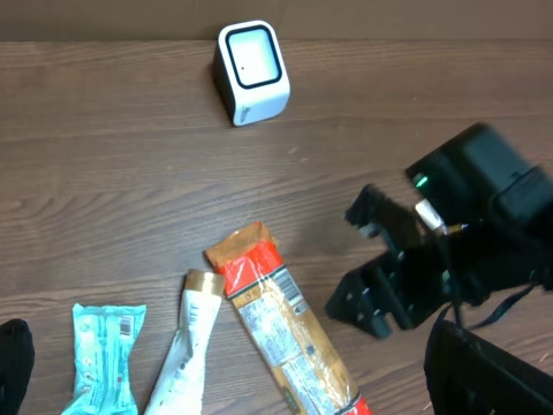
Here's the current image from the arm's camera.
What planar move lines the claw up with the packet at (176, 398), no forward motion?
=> 5.3 cm to the left and 31.1 cm down
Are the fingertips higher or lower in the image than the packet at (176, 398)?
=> higher
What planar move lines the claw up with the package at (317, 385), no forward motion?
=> 11.5 cm to the right and 32.2 cm down
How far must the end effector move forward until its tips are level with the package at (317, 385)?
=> approx. 24.3 cm
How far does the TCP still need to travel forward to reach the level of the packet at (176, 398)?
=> approx. 21.7 cm
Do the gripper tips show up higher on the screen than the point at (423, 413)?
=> yes
